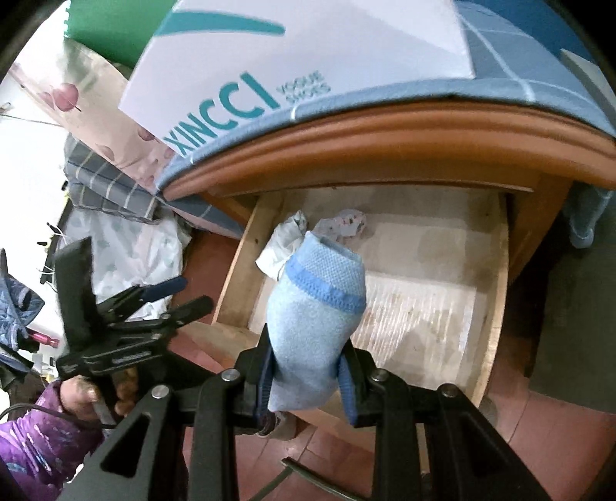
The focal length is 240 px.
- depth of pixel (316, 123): 116 millimeters.
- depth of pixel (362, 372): 85 millimeters.
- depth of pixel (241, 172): 175 millimeters.
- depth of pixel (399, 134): 95 millimeters.
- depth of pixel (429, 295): 253 millimeters.
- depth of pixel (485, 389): 137 millimeters.
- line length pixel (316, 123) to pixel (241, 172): 82 millimeters.
